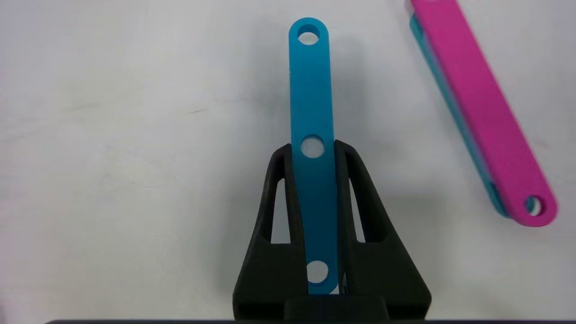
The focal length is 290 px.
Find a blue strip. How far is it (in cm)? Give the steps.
Location: (311, 113)
Opposite edges: (292, 157), (334, 154)
Apparent span = √((334 − 292)² + (157 − 154)²) = 42 px
True span ≈ 1.8 cm
Depth = focal length × true span ÷ apparent span = 290 × 1.8 ÷ 42 = 12.4 cm
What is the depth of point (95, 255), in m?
0.142
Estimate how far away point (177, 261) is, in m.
0.140
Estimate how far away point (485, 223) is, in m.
0.137
